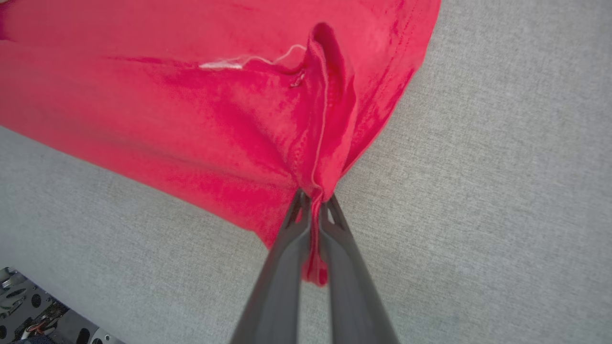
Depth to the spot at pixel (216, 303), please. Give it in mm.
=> 164 mm
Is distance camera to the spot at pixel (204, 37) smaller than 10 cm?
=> no
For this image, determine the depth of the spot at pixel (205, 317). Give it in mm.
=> 165 mm
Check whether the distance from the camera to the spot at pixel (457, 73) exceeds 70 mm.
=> yes
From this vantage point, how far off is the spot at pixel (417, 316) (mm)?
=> 144 mm
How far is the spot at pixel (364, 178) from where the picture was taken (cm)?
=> 15.3 cm
